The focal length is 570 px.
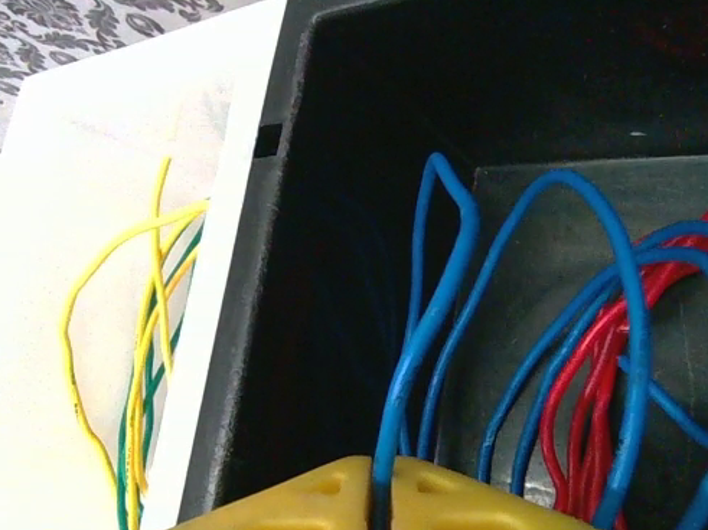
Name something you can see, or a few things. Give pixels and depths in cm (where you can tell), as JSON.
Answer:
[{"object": "blue wire", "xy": [635, 352]}, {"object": "black bin", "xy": [293, 206], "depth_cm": 11.0}, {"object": "white bin", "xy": [2, 395], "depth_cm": 18.2}]

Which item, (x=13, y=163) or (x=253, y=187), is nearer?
(x=253, y=187)

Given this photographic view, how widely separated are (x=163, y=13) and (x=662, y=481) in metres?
0.225

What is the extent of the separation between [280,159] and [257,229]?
0.014 metres

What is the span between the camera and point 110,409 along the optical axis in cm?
21.0

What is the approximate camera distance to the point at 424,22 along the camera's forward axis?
0.343ft

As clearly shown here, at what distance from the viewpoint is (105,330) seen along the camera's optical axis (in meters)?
0.207

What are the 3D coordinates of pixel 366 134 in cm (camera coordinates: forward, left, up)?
(12.5, -0.3, 2.9)

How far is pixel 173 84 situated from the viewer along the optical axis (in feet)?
0.484

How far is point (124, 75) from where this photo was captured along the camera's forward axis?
0.156m

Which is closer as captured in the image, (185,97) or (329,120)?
(329,120)

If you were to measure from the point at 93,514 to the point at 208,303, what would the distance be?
140mm

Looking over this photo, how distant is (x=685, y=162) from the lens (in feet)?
0.444

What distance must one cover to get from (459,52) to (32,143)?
0.145 meters

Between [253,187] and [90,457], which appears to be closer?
[253,187]

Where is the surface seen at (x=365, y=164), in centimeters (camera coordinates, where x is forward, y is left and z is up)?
(12.6, -0.3, 2.2)

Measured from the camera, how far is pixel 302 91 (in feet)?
0.363

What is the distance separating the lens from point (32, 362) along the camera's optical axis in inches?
7.43
